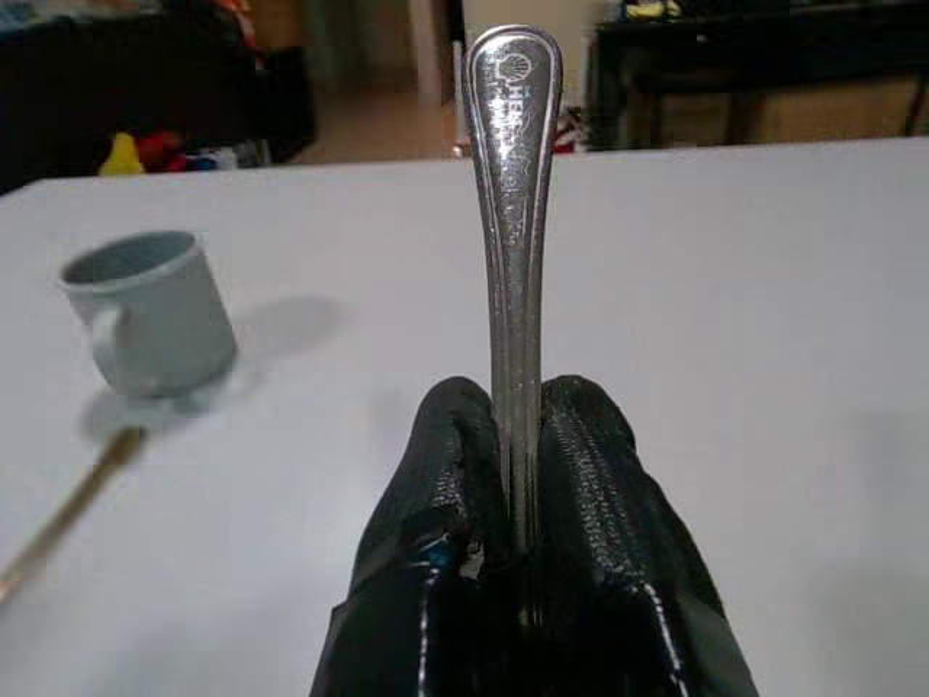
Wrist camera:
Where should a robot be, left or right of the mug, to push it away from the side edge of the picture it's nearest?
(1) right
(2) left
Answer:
2
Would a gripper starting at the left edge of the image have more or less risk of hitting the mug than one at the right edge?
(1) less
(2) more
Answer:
2
